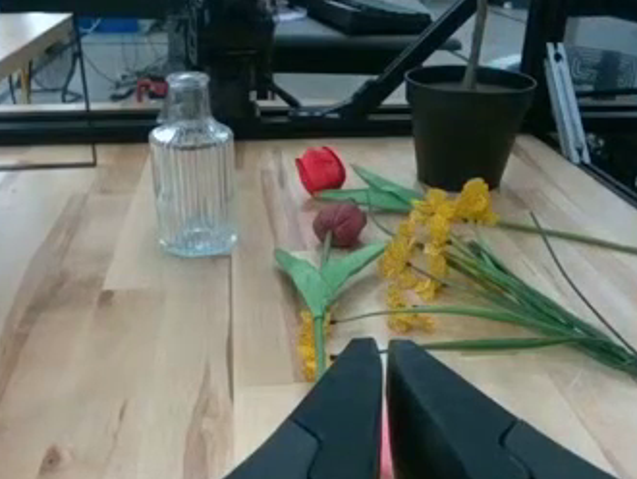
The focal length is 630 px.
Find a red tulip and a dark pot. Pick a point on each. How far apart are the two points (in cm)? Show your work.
Red tulip: at (319, 167), depth ≈ 61.9 cm
Dark pot: at (466, 118), depth ≈ 61.0 cm
Offset across the image ≈ 15.0 cm
Depth offset = 61.9 - 61.0 = 0.9 cm
Total distance = √(offset across the image² + depth offset²) = √(15.0² + 0.9²) = 15.0 cm
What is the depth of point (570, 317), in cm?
42.9
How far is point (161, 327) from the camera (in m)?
0.423
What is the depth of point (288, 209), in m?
0.584
